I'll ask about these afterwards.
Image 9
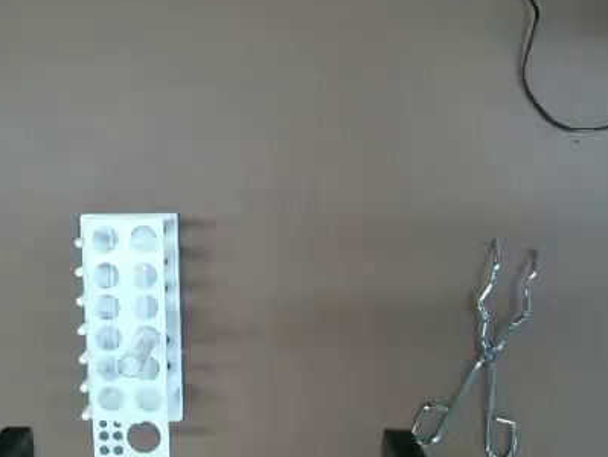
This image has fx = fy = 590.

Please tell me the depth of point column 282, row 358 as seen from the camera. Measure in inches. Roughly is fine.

24 inches

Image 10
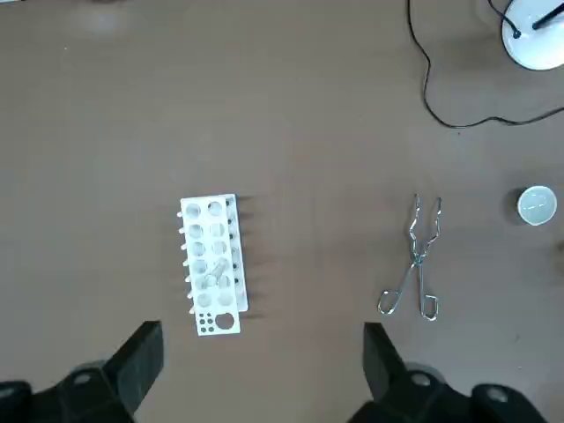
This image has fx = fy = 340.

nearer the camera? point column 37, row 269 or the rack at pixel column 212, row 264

the rack at pixel column 212, row 264

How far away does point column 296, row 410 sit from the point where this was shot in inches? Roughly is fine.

26 inches

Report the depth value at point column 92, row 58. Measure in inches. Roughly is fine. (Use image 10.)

24 inches

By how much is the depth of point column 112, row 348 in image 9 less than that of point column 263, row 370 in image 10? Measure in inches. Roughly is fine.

6 inches

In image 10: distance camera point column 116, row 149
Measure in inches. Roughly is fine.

24 inches

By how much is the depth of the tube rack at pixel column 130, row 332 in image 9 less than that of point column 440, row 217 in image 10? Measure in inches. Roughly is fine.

4 inches

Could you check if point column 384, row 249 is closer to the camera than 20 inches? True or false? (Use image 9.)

false

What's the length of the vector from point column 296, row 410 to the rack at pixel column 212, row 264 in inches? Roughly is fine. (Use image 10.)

14 inches

